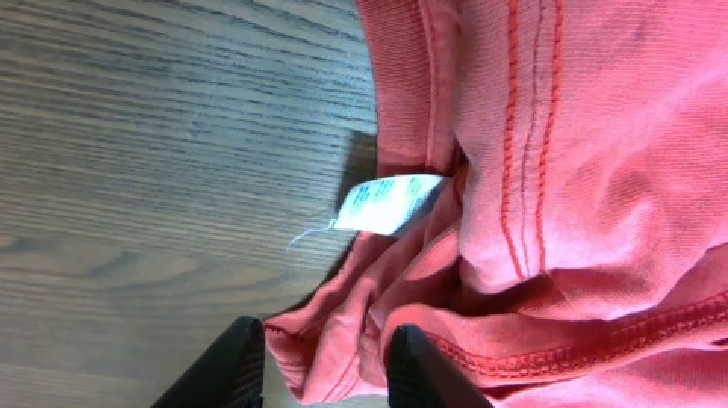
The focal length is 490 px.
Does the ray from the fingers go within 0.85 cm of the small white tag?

No.

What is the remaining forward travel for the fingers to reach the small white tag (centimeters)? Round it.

6 cm more.

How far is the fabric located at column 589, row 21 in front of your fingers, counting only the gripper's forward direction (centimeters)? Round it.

2 cm.

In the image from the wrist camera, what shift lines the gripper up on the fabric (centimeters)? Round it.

The move is 5 cm to the right and 6 cm up.

